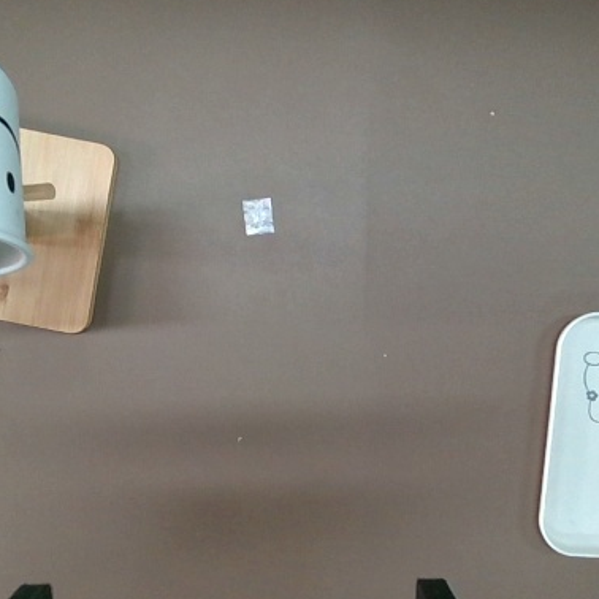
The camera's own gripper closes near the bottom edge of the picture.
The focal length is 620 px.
Prompt: how much further forward from the jaw tips to the small white scrap at (260, 216)
Tell me briefly.
Response: About 37.2 cm, forward only.

Prompt: How far up or down in the gripper frame must the TCP shift to be aligned with the small white scrap at (260, 216)? Tell me briefly.
Response: Moving 15.5 cm up aligns it.

